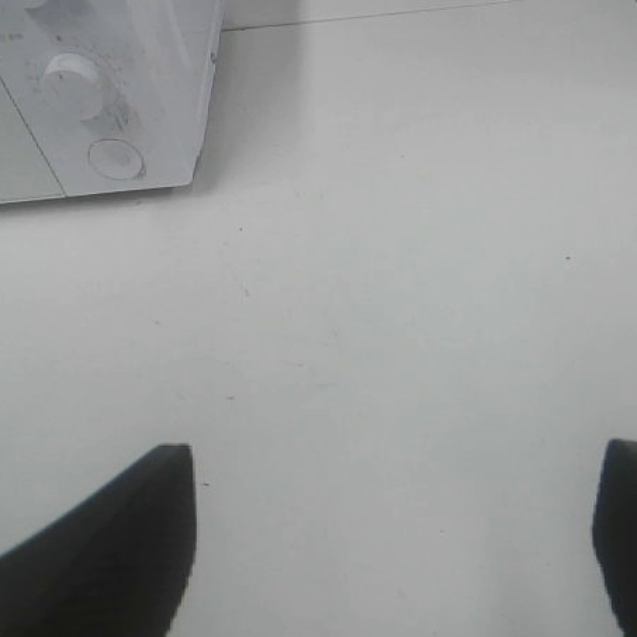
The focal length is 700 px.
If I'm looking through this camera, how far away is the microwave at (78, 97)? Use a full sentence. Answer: The camera depth at the microwave is 17.2 in.
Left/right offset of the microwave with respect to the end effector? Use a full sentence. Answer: Measured left/right from the fingertips, the microwave sits 7.4 in to the left.
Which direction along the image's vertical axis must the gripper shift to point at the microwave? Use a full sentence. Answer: Going by the hand-eye camera, the hand must shift toward the microwave up.
